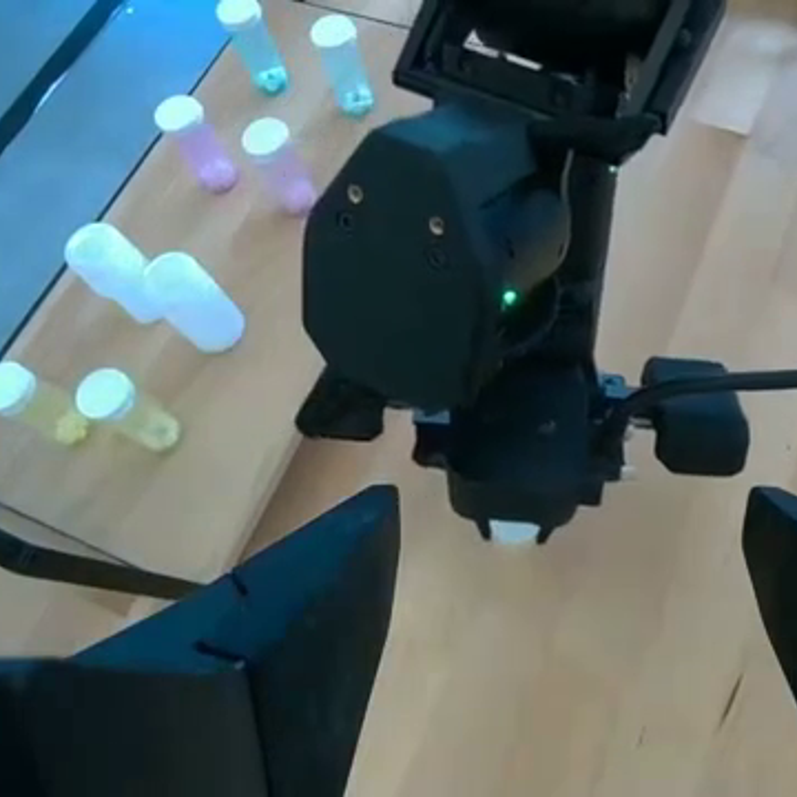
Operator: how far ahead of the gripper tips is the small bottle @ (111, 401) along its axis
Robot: 236 millimetres
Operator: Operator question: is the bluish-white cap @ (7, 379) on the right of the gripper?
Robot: Nope
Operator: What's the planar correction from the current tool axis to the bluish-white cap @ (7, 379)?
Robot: Left: 265 millimetres; down: 56 millimetres
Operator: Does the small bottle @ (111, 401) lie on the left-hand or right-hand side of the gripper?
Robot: Left
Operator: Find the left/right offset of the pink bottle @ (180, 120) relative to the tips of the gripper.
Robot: Left: 202 millimetres
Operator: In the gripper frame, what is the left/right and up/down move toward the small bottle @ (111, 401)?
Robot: Left: 207 millimetres; down: 64 millimetres
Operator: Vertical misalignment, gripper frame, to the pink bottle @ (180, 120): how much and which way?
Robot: Up: 70 millimetres
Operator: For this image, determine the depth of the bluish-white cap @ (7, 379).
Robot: 363 millimetres
